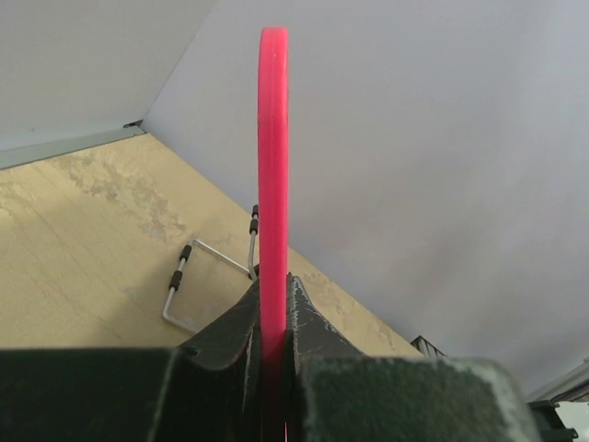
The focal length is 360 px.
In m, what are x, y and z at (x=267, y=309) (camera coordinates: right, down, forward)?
(-0.008, 0.020, 0.084)

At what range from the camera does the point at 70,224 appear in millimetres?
371

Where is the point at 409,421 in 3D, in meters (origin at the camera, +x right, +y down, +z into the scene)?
(0.010, 0.018, 0.033)

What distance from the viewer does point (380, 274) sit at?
74.6cm

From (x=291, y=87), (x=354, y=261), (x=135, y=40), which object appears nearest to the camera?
(x=135, y=40)

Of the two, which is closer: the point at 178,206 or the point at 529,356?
the point at 178,206

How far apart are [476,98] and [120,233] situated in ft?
1.93

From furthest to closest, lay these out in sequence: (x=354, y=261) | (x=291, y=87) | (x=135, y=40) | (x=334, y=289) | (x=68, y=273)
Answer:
(x=354, y=261)
(x=334, y=289)
(x=291, y=87)
(x=135, y=40)
(x=68, y=273)

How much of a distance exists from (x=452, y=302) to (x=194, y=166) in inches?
23.59

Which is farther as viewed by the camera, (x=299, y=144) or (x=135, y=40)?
(x=299, y=144)

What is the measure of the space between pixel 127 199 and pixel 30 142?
0.13 m

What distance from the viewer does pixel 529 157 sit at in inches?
24.82

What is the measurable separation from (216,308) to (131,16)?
14.80 inches

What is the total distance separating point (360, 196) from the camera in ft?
2.27

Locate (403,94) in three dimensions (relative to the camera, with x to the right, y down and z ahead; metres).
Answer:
(0.178, -0.224, 0.617)

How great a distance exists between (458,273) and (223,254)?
0.48 metres

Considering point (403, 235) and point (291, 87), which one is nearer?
point (291, 87)

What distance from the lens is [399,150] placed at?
2.139 feet

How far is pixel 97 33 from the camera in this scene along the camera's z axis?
41.0 cm

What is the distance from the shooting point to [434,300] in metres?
0.76

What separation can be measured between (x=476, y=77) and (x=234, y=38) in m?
0.42

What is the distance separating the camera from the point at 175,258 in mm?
446

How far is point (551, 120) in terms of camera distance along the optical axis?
605mm
